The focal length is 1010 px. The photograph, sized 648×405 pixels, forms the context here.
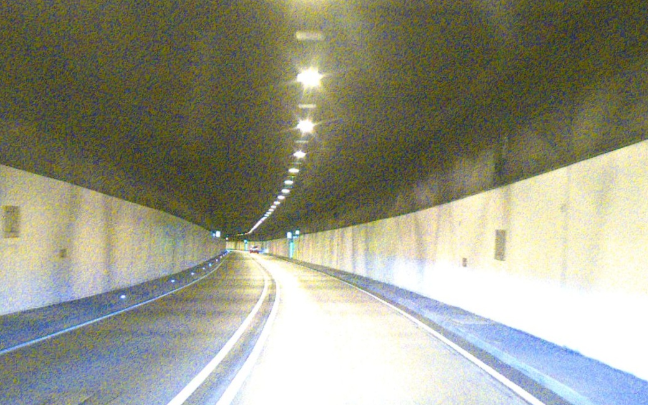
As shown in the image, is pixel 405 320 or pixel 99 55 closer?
pixel 99 55

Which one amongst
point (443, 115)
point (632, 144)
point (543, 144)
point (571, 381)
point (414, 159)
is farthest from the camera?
point (414, 159)

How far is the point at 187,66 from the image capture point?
2040cm

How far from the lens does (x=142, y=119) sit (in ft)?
95.6

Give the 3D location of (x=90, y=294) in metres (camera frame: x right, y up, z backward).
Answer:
(-6.20, -2.34, -27.03)

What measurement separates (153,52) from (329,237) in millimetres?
56572

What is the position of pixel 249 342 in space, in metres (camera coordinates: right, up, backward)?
(-1.22, -2.18, -16.52)

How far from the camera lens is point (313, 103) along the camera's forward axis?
23557 mm

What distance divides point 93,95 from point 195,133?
751cm

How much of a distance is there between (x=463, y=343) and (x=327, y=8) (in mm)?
5700

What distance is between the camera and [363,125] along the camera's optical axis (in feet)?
94.3

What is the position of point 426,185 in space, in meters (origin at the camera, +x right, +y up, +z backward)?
(3.26, 0.51, -31.94)

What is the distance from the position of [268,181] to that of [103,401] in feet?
148

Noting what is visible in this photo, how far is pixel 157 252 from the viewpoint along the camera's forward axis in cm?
4177

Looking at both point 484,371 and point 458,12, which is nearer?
point 484,371

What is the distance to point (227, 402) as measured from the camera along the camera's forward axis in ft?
32.4

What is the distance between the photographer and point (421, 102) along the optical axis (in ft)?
78.2

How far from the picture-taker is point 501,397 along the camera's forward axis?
34.4 ft

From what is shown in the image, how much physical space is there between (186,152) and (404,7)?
25031mm

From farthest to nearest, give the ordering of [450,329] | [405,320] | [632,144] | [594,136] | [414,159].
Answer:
1. [414,159]
2. [405,320]
3. [450,329]
4. [594,136]
5. [632,144]

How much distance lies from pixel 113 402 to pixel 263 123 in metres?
19.6

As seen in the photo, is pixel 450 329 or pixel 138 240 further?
pixel 138 240

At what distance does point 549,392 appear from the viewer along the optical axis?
1094cm
